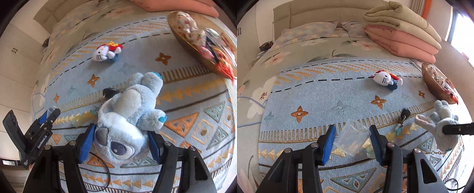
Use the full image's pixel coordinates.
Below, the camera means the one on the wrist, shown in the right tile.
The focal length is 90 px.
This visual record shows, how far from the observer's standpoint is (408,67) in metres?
0.43

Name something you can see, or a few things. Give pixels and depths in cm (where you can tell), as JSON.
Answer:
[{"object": "white cat plush", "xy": [387, 81], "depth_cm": 26.1}, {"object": "clear plastic cup", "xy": [351, 137]}, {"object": "golden woven basket", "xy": [435, 88]}]

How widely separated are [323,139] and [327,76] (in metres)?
0.23

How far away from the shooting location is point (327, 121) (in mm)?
187

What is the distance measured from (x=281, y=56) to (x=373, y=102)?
2.056 ft

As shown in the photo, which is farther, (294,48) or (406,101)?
(294,48)

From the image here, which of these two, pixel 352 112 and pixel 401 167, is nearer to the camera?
pixel 401 167

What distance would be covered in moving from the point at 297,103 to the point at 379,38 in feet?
2.26

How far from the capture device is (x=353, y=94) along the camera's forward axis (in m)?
0.25

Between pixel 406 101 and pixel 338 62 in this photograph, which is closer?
pixel 406 101

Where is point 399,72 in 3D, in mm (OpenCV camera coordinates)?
(188, -103, 358)

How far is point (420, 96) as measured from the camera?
0.918 feet

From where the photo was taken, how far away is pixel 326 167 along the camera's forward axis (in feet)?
0.41

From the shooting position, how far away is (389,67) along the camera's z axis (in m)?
0.38

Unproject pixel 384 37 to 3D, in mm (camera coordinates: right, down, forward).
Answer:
(206, -417, 539)

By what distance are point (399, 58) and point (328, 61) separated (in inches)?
16.41

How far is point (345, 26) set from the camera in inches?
35.35

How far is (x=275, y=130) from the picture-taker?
0.478 feet
